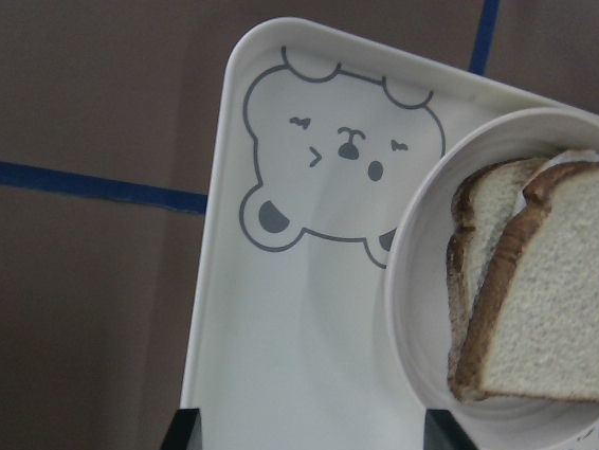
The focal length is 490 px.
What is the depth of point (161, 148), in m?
0.23
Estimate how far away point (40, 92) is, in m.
0.22
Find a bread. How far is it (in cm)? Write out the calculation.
Pixel: (537, 341)
Edge pixels: (529, 184), (529, 396)
Apparent size = 396 − 184 = 212 px
True size ≈ 12.1 cm
Depth = focal length × true size / apparent size = 490 × 12.1 / 212 = 28.0 cm
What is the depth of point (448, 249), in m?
0.28
